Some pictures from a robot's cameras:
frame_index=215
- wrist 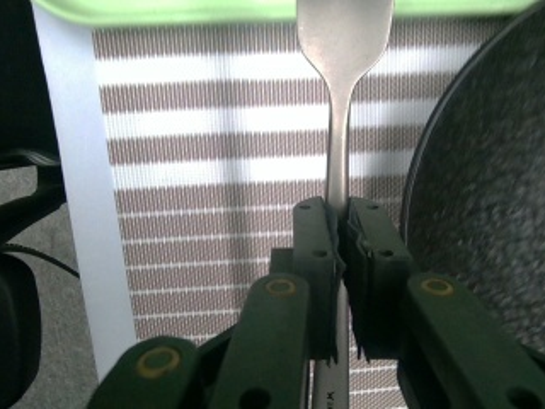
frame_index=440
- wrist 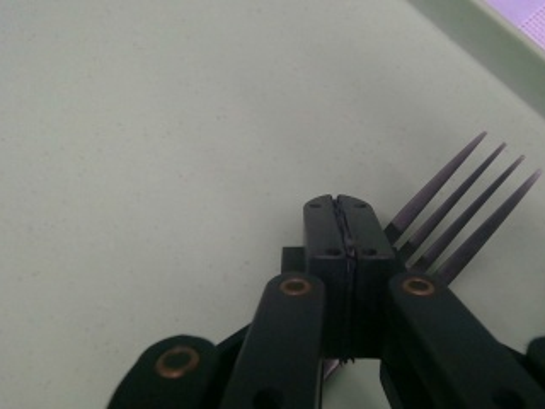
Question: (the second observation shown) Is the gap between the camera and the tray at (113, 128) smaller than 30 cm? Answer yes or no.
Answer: yes

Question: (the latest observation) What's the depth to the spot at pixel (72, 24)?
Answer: 14.5 cm, roughly.

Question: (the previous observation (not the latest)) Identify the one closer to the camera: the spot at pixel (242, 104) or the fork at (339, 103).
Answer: The fork at (339, 103), it seems.

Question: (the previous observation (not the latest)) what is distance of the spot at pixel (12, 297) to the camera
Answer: I'd say 18.2 cm.

